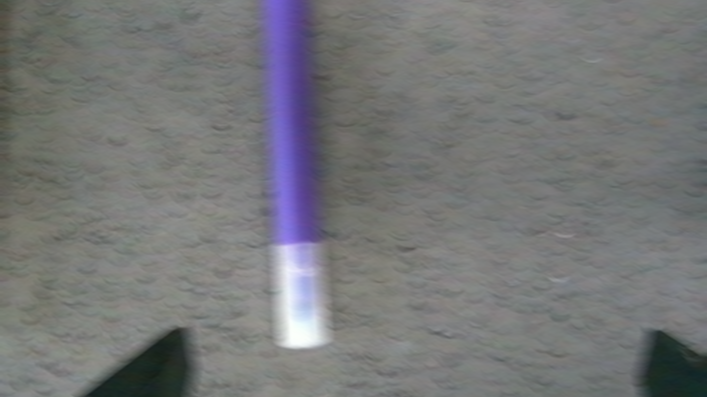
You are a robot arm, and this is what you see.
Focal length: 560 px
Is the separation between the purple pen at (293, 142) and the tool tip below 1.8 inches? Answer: no
